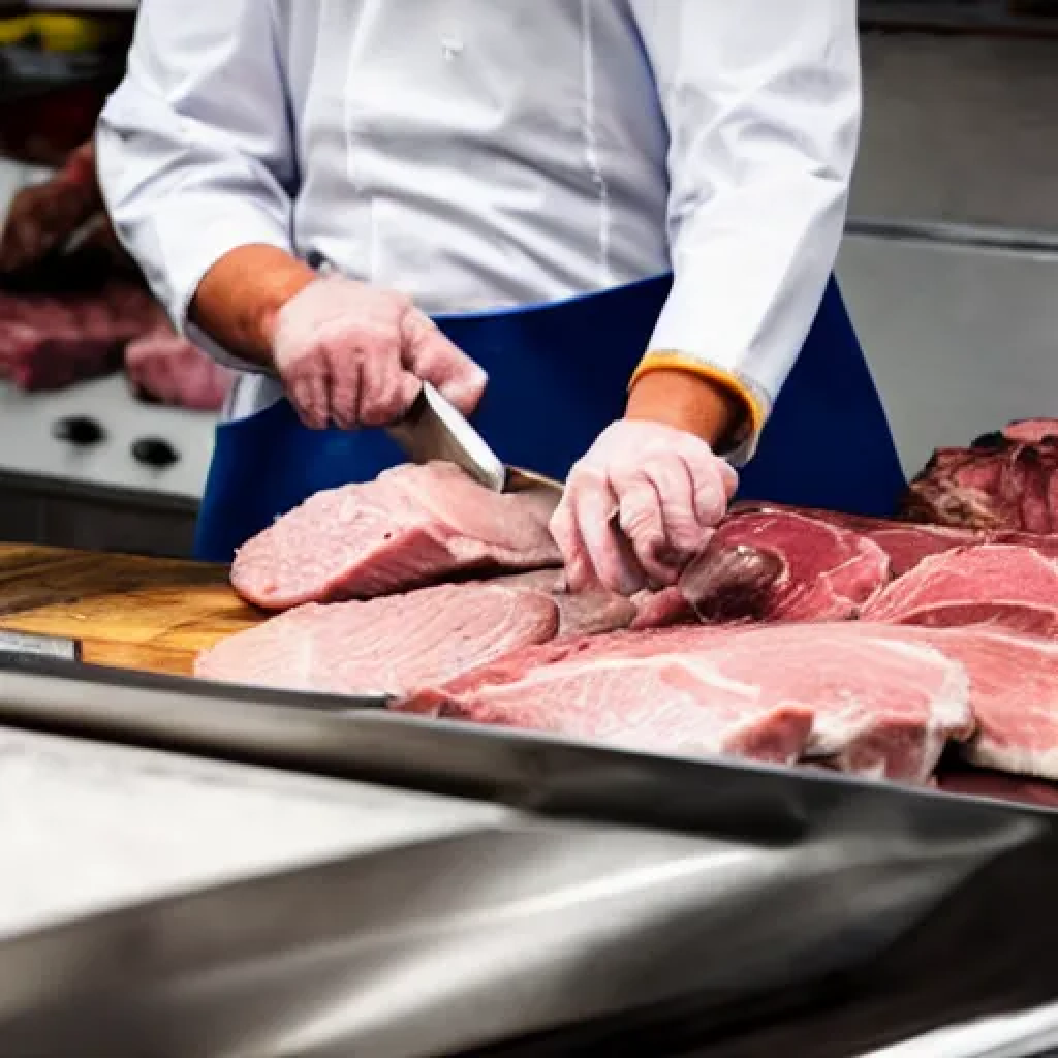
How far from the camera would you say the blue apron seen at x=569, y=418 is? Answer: 7.8 feet
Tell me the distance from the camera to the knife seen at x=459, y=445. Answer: 7.2 feet
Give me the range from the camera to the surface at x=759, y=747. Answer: 5.9 feet
